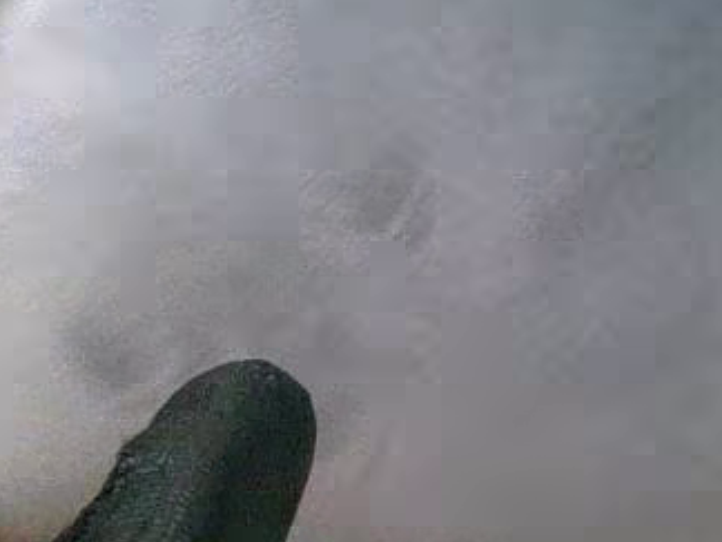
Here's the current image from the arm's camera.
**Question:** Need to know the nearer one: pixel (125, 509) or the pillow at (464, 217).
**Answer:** Closer: pixel (125, 509)

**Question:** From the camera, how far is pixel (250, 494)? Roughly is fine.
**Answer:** 79 mm from the camera.

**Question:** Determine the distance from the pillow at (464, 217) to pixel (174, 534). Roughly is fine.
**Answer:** Estimated: 112 mm.

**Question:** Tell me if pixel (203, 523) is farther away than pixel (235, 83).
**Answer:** no

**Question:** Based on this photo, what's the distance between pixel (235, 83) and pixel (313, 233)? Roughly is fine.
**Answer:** Roughly 29 mm.

